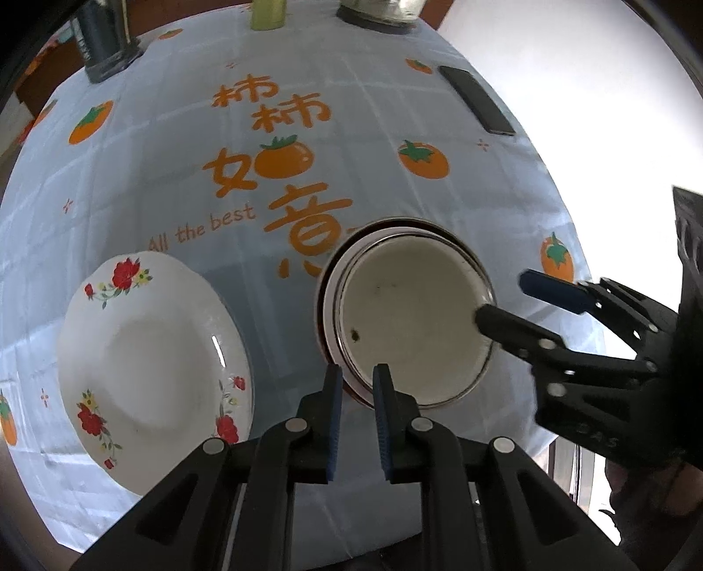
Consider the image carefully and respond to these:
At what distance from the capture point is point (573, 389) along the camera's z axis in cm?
7.6

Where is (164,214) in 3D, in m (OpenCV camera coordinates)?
(-0.172, -0.080, 0.191)

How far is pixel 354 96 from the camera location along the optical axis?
0.26 m

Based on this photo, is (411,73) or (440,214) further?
(411,73)

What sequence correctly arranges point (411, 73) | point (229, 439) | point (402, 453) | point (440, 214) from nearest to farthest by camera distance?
point (402, 453), point (229, 439), point (440, 214), point (411, 73)

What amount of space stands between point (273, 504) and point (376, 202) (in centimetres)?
23.9

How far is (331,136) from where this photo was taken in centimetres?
24.0

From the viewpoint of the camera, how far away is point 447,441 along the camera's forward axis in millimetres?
67

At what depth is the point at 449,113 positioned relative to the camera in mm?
291

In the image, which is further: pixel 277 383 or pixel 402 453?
pixel 277 383

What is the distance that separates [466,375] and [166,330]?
21.5cm

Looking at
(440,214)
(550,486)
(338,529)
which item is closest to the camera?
(550,486)

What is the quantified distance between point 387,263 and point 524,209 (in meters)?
0.25

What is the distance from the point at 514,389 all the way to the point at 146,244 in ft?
1.27

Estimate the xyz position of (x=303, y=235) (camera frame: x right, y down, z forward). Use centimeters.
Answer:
(-4.2, -5.6, 21.7)

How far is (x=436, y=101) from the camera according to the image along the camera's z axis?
0.954 feet

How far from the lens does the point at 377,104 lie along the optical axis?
0.26 meters

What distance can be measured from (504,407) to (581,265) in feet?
0.90

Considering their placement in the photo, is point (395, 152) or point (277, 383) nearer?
point (277, 383)

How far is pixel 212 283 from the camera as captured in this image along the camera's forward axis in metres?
0.19

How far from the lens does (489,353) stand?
0.16 metres

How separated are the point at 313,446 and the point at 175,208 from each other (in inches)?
9.11

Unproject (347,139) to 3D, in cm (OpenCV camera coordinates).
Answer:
(-0.7, -16.9, 24.3)
